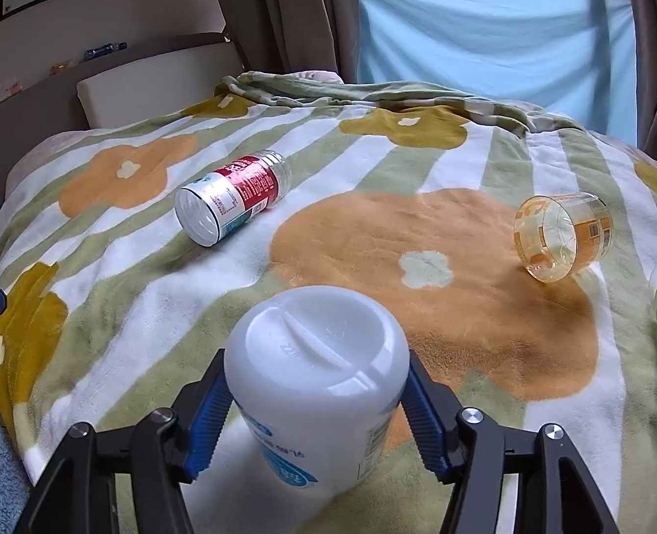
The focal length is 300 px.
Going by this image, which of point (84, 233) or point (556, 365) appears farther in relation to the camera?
point (84, 233)

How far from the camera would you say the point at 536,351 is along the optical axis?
14.4 cm

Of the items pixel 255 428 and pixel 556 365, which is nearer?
pixel 255 428

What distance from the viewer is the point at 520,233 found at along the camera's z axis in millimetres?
199

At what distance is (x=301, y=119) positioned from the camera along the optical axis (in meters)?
0.604

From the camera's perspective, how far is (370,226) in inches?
10.83

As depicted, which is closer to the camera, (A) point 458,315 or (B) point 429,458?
(B) point 429,458

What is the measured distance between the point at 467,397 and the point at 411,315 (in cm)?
6.6

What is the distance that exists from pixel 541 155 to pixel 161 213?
0.578 meters

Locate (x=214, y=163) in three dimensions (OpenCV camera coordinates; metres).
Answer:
(-0.195, -0.181, 0.478)

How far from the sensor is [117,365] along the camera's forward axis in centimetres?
16.7

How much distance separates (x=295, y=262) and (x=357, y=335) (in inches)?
6.27

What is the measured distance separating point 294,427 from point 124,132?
2.699ft

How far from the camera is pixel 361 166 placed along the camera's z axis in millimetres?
389

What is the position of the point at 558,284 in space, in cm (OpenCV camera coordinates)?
(17.3, 1.1, 17.8)

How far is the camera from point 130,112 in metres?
0.719

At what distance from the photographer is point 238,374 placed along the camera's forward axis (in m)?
0.084
